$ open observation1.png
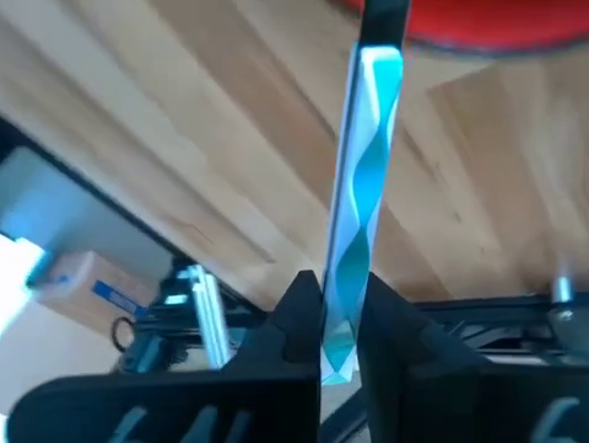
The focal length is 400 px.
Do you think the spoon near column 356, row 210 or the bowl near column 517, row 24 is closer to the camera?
spoon

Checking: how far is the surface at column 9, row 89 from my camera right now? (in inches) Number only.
10.9

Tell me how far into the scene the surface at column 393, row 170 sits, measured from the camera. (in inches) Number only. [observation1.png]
9.4

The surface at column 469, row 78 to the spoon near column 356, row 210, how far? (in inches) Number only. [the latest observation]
5.5

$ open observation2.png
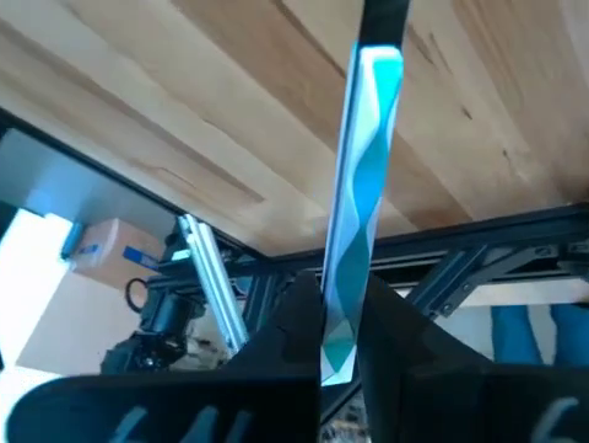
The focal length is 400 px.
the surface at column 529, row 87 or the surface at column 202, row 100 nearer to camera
surface at column 529, row 87

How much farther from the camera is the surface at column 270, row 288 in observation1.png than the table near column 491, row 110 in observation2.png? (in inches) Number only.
8.9

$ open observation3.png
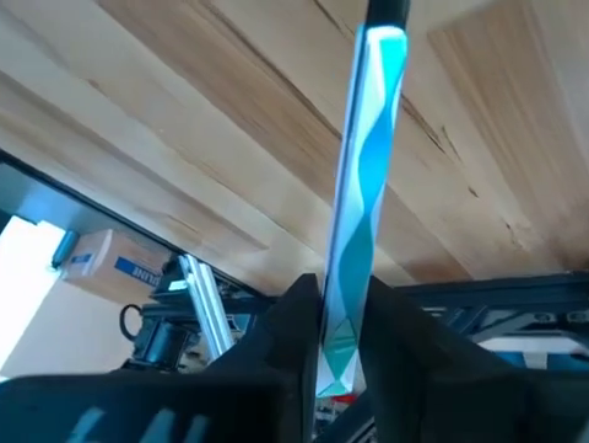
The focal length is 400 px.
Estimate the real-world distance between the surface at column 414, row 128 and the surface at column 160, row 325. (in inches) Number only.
21.6

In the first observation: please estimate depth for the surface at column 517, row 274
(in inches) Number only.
11.3

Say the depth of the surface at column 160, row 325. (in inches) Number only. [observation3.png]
24.2

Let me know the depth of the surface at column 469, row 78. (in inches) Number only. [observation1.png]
7.0

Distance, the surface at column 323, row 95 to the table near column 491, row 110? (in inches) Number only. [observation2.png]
3.3

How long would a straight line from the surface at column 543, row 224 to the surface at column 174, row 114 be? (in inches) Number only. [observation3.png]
8.1

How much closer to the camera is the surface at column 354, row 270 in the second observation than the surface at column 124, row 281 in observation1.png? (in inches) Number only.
129.8

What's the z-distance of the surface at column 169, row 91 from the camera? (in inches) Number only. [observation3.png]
7.5

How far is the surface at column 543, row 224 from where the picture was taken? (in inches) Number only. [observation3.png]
8.5

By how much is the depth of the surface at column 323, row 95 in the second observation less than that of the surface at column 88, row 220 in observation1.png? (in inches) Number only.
101.2

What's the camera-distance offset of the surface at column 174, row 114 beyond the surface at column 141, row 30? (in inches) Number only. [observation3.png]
1.7

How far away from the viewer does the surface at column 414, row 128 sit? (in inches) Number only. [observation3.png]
6.9

